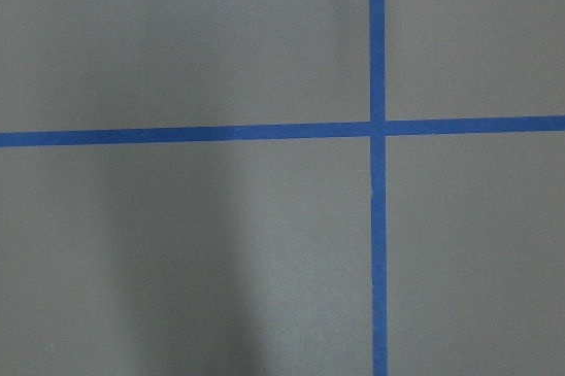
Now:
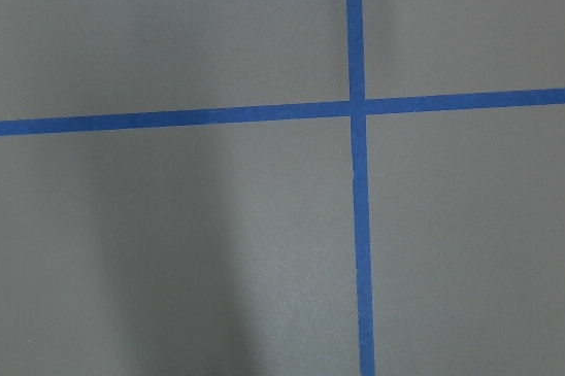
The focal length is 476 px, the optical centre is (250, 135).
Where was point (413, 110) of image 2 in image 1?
[432, 133]
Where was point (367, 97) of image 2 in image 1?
[387, 119]
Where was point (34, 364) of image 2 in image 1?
[57, 367]
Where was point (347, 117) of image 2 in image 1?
[368, 138]
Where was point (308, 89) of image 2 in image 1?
[330, 109]
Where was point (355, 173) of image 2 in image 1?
[373, 192]
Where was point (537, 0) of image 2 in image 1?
[554, 30]
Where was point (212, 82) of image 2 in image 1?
[238, 100]
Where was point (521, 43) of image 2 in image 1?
[537, 71]
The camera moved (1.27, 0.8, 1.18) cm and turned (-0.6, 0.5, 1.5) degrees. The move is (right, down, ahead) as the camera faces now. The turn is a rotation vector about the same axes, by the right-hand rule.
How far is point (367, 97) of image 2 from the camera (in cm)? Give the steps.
Match in image 1: (387, 119)
Lens distortion: small
Without the rotation = (387, 119) rotated by (0.6, -0.5, -1.5) degrees = (382, 111)
Disparity in x = 382 - 367 = 15 px
Pixels from centre = 382 - 250 = 132 px
Depth = (focal length * move right - pixels from centre * move ahead) / disparity = (476 * 1.27 - 132 * 1.18) / 15 = (604.52 - 155.76) / 15 = 448.76 / 15 = 29.9 cm
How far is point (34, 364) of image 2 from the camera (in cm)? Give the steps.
Match in image 1: (57, 367)
Lens distortion: small
Without the rotation = (57, 367) rotated by (0.6, -0.5, -1.5) degrees = (59, 367)
Disparity in x = 59 - 34 = 25 px
Pixels from centre = 59 - 250 = -191 px
Depth = (focal length * move right - pixels from centre * move ahead) / disparity = (476 * 1.27 - (-191) * 1.18) / 25 = (604.52 - (-225.38)) / 25 = 829.9 / 25 = 33.2 cm
